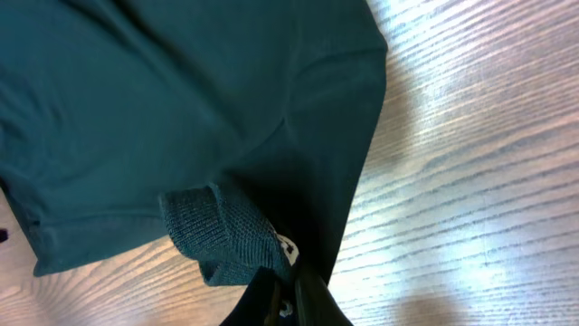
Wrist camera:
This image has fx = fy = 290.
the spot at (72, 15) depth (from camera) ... 28.8 cm
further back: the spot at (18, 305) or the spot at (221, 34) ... The spot at (18, 305)
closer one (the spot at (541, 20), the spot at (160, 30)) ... The spot at (541, 20)
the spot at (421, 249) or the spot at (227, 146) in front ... The spot at (421, 249)
